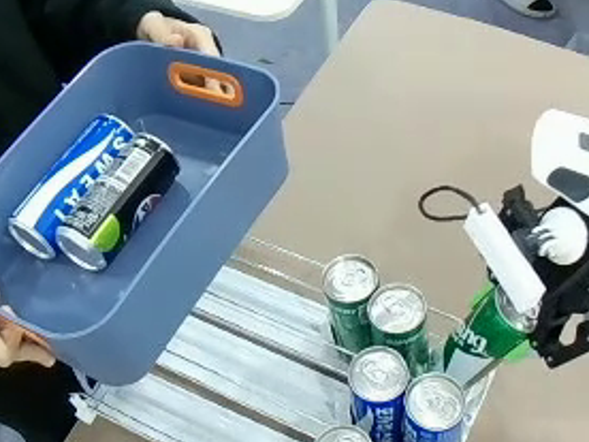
The image puts the rack at (240,398) at a depth of 78.9 cm.
At full length, the dark can at (124,195) measures close to 12.2 cm.
Width-wise, the dark can at (124,195) comes in at 5.2 cm.
